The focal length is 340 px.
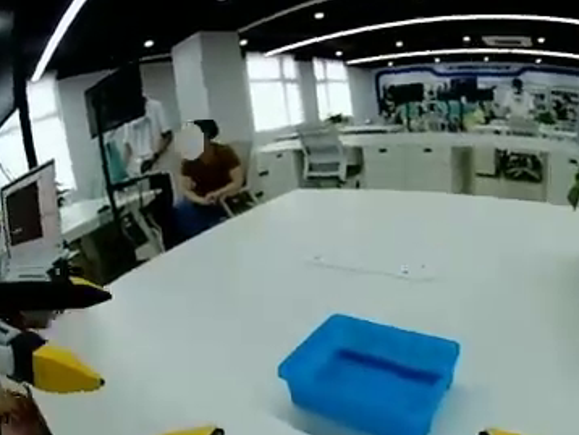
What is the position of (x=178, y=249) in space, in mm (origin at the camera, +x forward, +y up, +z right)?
(975, -87, -330)

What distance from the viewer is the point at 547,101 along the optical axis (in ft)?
12.648

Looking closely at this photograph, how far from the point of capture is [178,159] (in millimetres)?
2348

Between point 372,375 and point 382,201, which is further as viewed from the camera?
point 382,201

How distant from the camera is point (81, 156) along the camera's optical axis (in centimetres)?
372.2

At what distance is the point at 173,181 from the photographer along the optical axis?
242.7 centimetres

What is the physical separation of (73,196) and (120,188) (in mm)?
2404

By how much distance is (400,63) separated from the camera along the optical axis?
5.177 meters

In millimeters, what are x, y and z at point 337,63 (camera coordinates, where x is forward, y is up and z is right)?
(5678, 2785, 751)

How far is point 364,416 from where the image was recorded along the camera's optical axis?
28.6 centimetres

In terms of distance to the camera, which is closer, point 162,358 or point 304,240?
point 162,358

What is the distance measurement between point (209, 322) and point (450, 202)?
2.427 ft

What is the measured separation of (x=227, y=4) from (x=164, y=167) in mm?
2244

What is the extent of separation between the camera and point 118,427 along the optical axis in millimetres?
347

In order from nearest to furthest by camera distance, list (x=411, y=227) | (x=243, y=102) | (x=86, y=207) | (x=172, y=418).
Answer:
(x=172, y=418) → (x=411, y=227) → (x=86, y=207) → (x=243, y=102)

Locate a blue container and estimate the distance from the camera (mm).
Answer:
(367, 375), 363 mm

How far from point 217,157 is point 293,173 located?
1.085 meters

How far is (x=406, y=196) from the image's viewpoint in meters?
1.049
